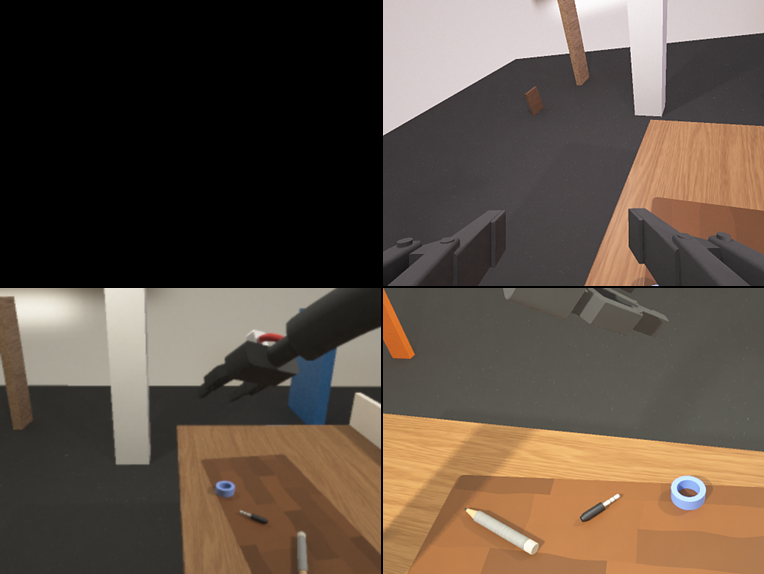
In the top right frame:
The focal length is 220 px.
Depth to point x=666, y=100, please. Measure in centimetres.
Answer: ~240.8 centimetres
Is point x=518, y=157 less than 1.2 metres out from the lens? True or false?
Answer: false
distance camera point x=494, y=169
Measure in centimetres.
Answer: ~211.7 centimetres
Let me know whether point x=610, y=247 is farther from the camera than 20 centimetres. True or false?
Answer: true
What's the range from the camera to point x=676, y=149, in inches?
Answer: ~21.5 inches
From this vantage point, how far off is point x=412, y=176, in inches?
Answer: ~93.1 inches
